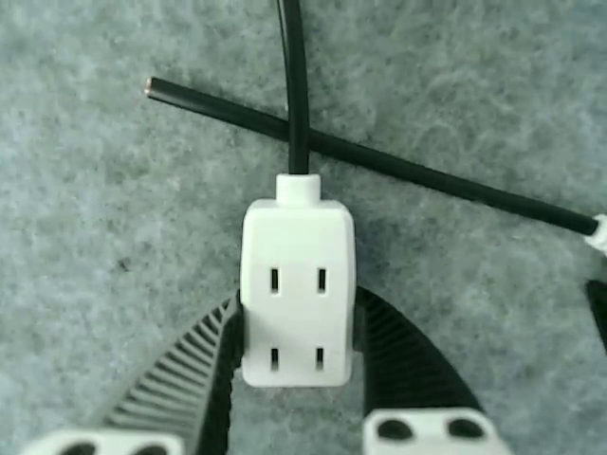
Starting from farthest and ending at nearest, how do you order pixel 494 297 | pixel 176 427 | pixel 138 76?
pixel 494 297 > pixel 138 76 > pixel 176 427

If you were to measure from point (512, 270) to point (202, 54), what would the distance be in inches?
4.30

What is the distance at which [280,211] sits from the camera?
0.106m

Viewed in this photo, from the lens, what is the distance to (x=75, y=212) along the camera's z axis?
0.390 ft

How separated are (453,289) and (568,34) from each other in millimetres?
77

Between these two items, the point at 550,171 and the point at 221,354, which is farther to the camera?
the point at 550,171

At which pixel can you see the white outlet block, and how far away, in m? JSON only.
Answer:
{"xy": [298, 274], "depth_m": 0.107}

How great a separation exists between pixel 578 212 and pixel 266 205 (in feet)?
0.307

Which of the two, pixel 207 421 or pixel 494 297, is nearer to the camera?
pixel 207 421

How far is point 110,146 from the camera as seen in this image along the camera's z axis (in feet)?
0.376

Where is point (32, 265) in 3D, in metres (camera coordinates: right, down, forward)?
(-0.076, 0.011, 0.122)

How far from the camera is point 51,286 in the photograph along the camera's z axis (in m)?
0.124

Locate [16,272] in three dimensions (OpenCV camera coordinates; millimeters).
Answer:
(-81, 13, 122)

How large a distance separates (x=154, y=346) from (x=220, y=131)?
0.068 metres

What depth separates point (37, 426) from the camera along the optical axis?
13.5 centimetres

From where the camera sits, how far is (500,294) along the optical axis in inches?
5.27

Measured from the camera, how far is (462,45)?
11.4cm

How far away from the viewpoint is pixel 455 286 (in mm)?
132
